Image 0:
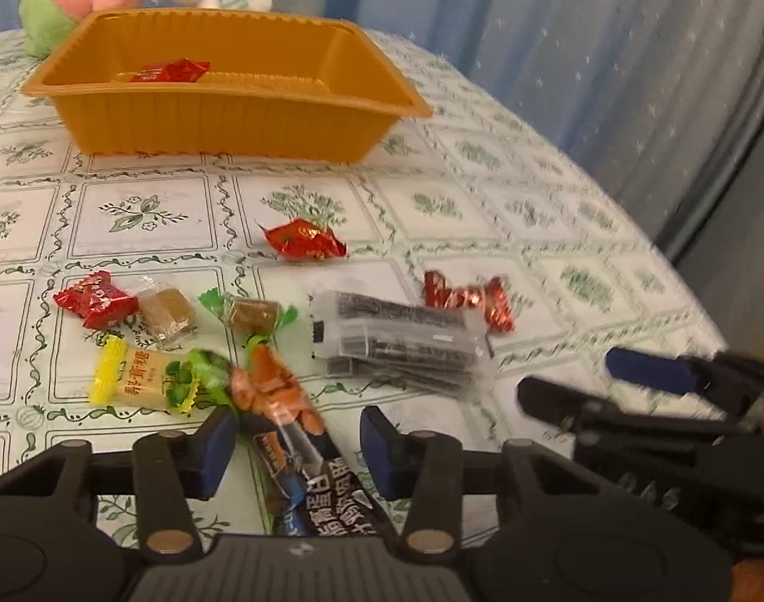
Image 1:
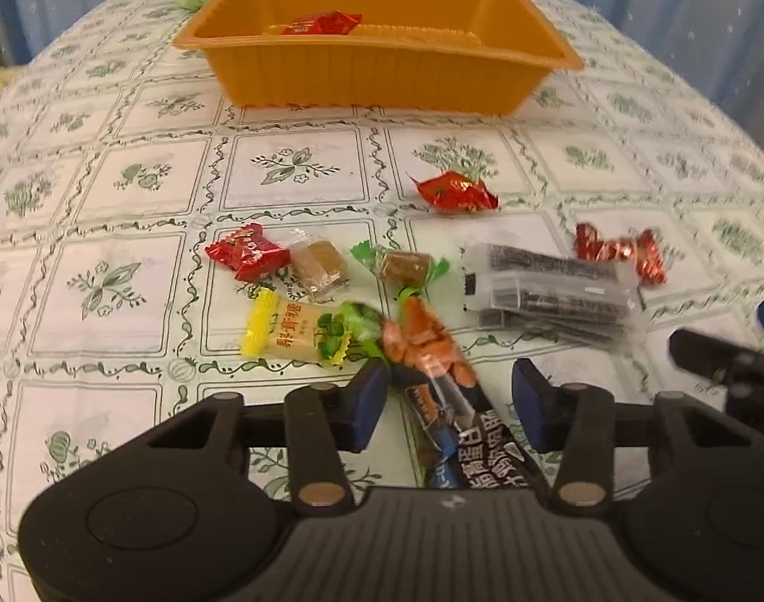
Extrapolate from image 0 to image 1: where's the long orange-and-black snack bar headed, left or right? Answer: right
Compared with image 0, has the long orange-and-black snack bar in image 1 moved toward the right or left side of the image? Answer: right
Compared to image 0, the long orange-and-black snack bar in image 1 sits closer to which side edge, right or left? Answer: right
